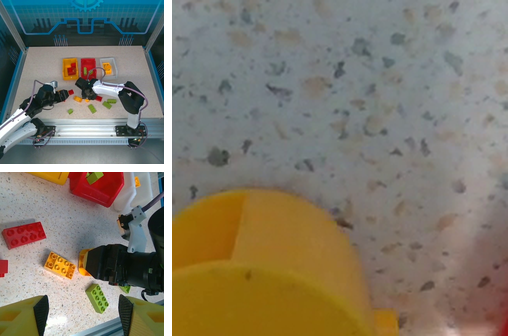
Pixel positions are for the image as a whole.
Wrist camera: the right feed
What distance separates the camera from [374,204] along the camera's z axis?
10.8 cm

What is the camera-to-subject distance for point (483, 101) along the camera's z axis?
4.14 inches

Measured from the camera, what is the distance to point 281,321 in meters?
0.075

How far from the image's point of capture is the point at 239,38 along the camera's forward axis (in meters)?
0.100

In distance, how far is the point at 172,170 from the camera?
0.343 feet

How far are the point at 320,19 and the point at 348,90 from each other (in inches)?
0.49

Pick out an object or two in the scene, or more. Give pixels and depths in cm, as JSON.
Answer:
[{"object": "rounded yellow block", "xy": [238, 308], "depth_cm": 7.4}]

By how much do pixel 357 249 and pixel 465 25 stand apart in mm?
42

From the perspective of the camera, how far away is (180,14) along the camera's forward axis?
99mm

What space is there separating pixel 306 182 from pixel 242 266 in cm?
3.5

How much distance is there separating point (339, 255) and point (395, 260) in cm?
2.1

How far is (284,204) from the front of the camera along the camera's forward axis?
100 mm

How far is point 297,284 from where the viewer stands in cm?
7.4

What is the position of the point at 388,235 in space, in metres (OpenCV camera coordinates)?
(0.008, 0.012, 0.110)

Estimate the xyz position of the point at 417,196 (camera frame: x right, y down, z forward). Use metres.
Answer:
(0.013, 0.005, 0.108)
